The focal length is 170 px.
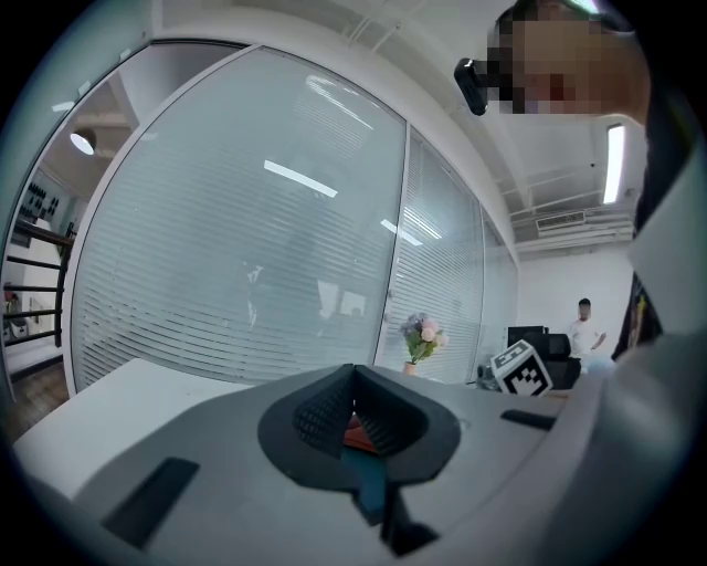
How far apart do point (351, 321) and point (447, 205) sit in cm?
109.3

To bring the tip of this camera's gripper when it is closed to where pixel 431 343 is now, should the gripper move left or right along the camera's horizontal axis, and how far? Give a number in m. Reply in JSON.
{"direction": "right", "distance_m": 0.258}

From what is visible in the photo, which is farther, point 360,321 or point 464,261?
point 464,261

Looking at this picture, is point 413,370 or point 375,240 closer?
point 413,370

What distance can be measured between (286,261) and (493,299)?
2042 mm

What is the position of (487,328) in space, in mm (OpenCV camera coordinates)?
(1367, 479, 1401)

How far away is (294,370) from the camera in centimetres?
47.5

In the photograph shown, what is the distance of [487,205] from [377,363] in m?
2.385

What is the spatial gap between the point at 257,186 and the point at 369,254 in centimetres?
46.2

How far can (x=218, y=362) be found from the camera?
1.199 feet

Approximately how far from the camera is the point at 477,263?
128.3cm

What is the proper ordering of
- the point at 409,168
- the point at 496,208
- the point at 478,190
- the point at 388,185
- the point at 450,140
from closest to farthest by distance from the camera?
the point at 388,185
the point at 409,168
the point at 450,140
the point at 478,190
the point at 496,208

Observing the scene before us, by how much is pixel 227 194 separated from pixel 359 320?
61.0 centimetres

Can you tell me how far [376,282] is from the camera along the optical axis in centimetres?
65.0

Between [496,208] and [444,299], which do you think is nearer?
[444,299]

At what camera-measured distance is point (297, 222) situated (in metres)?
0.509

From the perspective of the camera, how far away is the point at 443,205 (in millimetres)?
1014

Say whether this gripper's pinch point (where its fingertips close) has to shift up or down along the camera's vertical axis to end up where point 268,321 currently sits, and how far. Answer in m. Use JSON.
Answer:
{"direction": "down", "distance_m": 0.061}

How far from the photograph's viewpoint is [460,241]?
43.26 inches

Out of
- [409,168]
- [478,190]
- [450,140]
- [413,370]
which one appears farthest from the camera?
[478,190]

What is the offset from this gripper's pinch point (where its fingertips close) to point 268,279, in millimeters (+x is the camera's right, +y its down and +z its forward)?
(-257, -62, 349)

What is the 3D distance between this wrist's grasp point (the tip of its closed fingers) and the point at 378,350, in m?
0.563

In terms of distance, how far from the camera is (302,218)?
51.7 centimetres

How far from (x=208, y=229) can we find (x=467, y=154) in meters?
2.732

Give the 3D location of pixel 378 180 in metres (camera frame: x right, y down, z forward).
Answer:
(0.114, -0.471, 0.700)

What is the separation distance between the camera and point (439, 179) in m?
1.041

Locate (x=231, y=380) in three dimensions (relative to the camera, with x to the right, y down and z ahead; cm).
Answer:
(-35.3, 28.6, 37.5)
